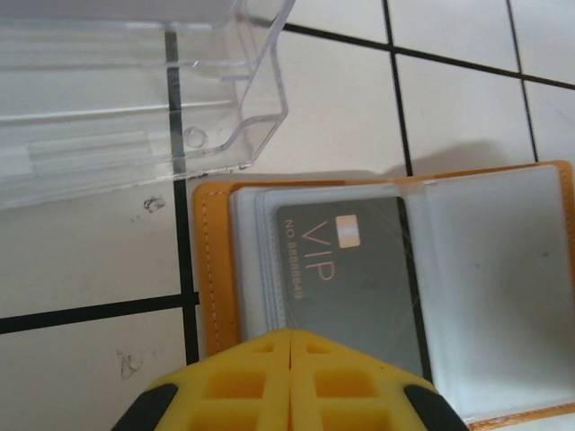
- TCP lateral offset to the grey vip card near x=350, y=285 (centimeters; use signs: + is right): +2
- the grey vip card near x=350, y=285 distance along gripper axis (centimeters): 3
